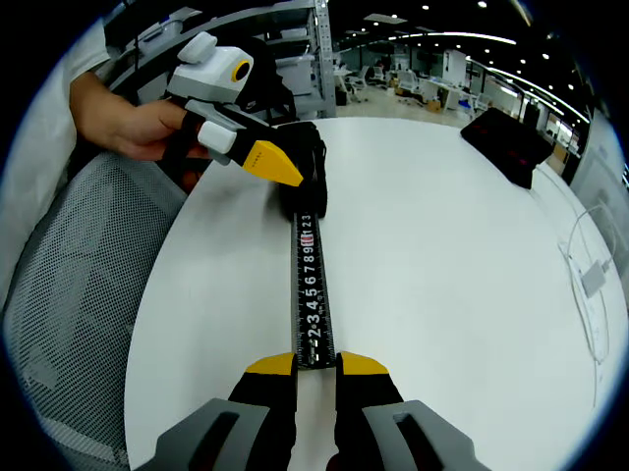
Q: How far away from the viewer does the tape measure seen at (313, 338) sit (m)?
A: That's 0.116 metres.
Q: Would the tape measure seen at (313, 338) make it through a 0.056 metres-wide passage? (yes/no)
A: yes
